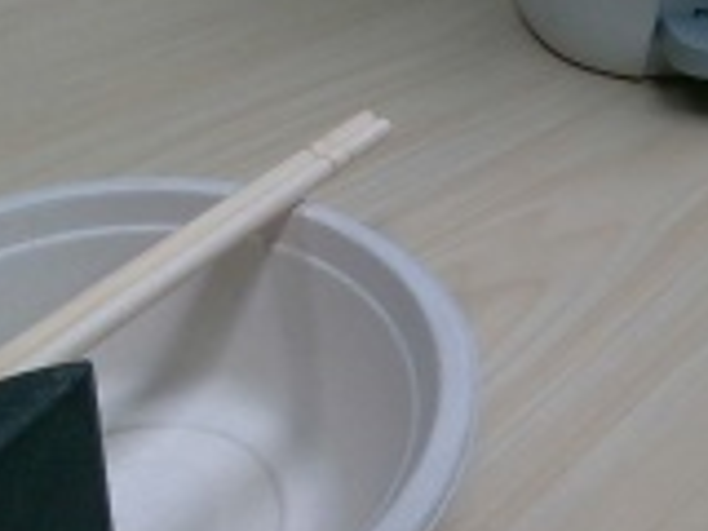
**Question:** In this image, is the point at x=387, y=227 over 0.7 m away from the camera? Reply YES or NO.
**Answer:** NO

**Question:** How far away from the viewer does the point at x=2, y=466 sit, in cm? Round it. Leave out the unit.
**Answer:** 7

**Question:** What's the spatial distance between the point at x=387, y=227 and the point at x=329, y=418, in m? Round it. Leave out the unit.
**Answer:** 0.10

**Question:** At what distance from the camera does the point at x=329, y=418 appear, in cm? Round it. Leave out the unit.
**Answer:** 22

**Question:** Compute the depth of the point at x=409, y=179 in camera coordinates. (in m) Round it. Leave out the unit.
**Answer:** 0.32

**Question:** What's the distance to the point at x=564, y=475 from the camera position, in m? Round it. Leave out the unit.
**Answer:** 0.22

